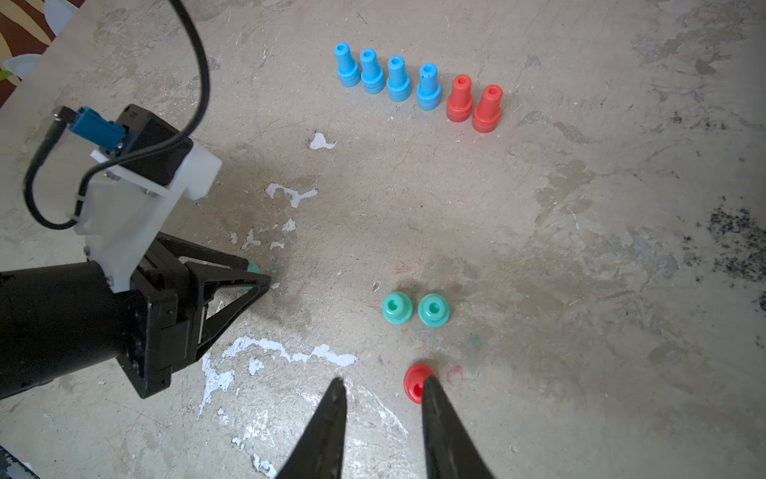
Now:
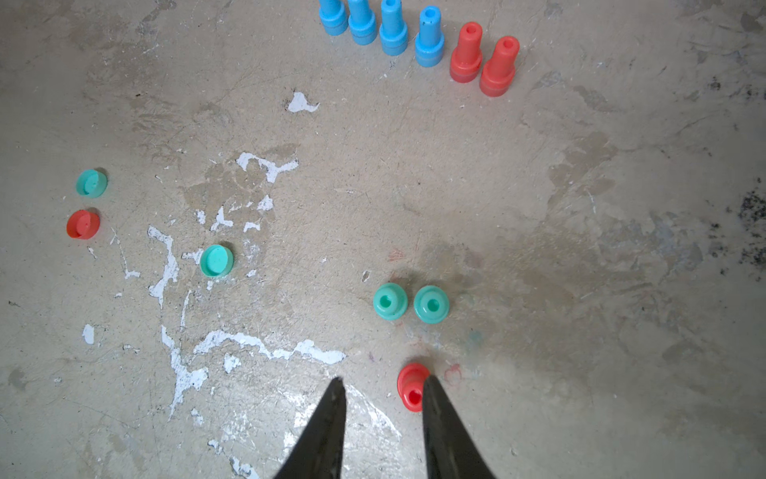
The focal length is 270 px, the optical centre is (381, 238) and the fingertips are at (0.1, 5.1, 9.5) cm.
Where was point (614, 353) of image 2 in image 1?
[603, 355]
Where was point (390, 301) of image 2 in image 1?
[396, 307]
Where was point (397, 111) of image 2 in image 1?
[402, 147]
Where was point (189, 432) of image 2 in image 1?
[215, 430]
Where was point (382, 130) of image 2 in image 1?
[389, 162]
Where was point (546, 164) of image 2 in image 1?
[532, 188]
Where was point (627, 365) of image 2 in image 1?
[616, 365]
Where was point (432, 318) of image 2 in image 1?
[434, 320]
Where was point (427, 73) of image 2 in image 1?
[427, 115]
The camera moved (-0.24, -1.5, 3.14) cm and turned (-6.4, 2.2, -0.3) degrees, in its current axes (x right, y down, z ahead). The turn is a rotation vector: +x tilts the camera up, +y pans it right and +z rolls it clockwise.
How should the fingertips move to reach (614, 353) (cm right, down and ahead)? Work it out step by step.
Same point in image 1: (603, 355)
Lens distortion: small
With the camera's turn undone = (603, 355) rotated by (6.4, -2.2, 0.3) degrees = (577, 319)
Disparity in x = 577 - 614 = -37 px
Pixels from centre = 577 - 381 = 196 px
Depth = (focal length × move right - pixels from centre × move ahead) / disparity = (270 × (-0.24) - 196 × 3.14) / (-37) = (-64.8 - 615.44) / (-37) = -680.24 / (-37) = 18.4 cm
Right of the camera ≈ 16.0 cm
Down from the camera ≈ 7.3 cm
From the fingertips = (right, down, depth) - fingertips = (16.0, 7.3, 18.4) - (0.1, 5.1, 9.5) = (15.9, 2.2, 8.9) cm
Between the fingers? no
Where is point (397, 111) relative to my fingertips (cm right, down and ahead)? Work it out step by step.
Same point in image 1: (402, 147)
Lens distortion: small
With the camera's turn undone = (402, 147) rotated by (6.4, -2.2, 0.3) degrees = (393, 112)
Disparity in x = 393 - 397 = -4 px, too small to triangulate
Estimated depth ≈ 24.7 cm
Right of the camera ≈ 1.4 cm
Down from the camera ≈ -10.8 cm
From the fingertips = (right, down, depth) - fingertips = (1.4, -10.8, 24.7) - (0.1, 5.1, 9.5) = (1.3, -15.9, 15.2) cm
Between the fingers? no
